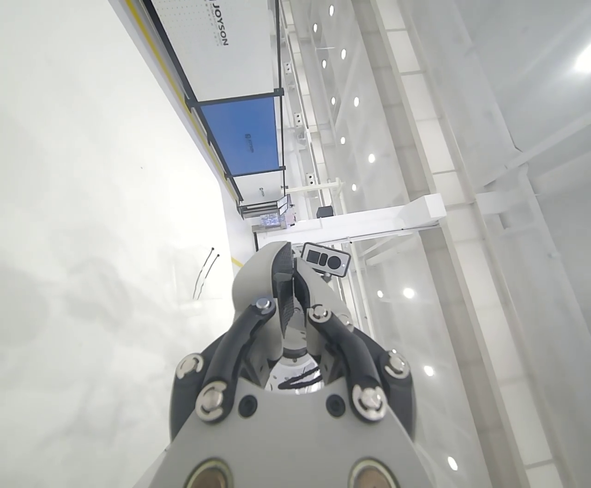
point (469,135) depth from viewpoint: 2.9m
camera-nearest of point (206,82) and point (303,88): point (206,82)
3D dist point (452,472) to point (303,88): 7.2m
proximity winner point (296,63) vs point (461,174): point (461,174)
